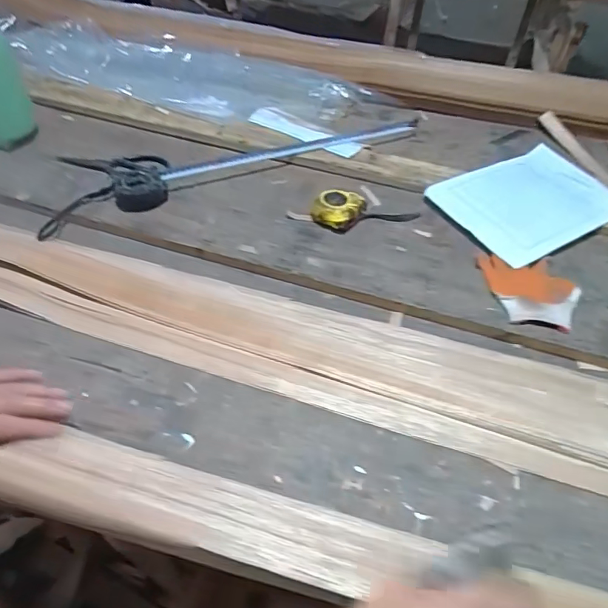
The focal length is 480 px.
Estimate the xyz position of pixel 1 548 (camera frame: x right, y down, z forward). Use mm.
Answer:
(-727, 589, 1165)

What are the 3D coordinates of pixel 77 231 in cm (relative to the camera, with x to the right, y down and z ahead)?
(-35.6, -11.4, 76.4)

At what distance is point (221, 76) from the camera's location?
110.5 centimetres

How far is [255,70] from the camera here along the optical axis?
109.3cm

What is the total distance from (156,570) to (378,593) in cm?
86.9

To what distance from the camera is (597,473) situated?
20.10 inches

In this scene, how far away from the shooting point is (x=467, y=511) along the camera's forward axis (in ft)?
1.58

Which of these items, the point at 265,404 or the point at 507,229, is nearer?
the point at 265,404

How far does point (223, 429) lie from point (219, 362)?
8.9 centimetres

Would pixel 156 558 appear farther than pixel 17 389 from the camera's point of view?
Yes

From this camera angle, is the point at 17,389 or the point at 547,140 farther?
the point at 547,140

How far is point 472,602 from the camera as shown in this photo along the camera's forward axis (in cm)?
36.2

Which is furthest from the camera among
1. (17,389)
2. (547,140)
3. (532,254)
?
(547,140)

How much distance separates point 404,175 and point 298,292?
0.33 meters

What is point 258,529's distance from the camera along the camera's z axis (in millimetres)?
432

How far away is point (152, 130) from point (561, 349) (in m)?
0.83

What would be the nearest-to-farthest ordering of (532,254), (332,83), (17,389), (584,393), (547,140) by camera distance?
(17,389) → (584,393) → (532,254) → (547,140) → (332,83)

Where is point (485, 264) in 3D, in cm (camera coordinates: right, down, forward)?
(26.8, -5.8, 71.4)

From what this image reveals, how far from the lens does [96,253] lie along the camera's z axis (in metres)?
0.71

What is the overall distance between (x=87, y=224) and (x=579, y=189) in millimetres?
834

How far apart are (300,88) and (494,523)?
0.93 meters

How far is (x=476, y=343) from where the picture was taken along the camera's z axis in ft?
2.08

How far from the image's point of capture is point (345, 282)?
66.1 cm
